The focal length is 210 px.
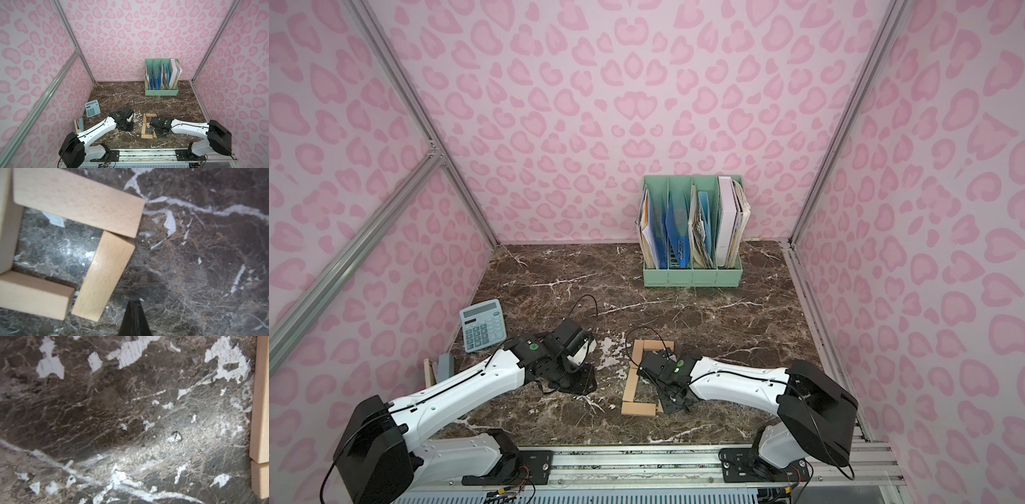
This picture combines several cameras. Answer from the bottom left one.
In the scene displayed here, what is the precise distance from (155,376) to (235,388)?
0.194ft

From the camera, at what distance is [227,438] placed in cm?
15.4

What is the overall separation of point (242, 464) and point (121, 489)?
100mm

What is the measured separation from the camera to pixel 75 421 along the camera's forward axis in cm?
14.5

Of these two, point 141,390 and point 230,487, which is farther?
point 230,487

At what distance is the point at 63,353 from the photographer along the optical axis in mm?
135

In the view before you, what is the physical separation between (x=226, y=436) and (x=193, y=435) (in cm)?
2.8

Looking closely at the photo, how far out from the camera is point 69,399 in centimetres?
14.2

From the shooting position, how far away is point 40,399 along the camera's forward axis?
14.1cm

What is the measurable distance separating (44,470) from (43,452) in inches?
0.45

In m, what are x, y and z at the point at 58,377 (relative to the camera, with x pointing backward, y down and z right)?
(-0.138, -0.023, -0.042)

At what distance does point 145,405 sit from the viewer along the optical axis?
145 mm

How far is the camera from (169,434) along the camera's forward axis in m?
0.150

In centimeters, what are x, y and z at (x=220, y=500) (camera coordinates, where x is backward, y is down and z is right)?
(-16.8, 6.5, 7.4)

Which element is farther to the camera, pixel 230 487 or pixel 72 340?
pixel 230 487

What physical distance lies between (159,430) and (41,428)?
72 mm

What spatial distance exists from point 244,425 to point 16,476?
16.1 cm

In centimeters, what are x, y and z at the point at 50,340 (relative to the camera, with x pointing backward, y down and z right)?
(-13.4, -4.1, -4.4)

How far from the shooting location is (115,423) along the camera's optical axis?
147mm

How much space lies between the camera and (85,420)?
145 mm
